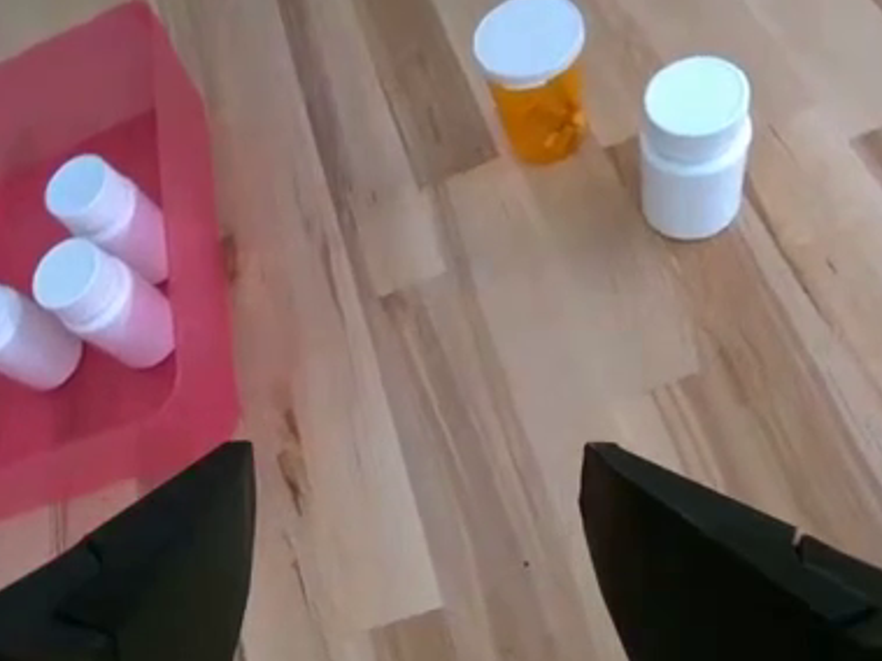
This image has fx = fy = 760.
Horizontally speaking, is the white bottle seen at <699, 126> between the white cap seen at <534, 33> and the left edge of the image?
No
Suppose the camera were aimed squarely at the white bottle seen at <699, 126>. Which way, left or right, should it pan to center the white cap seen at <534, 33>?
Left
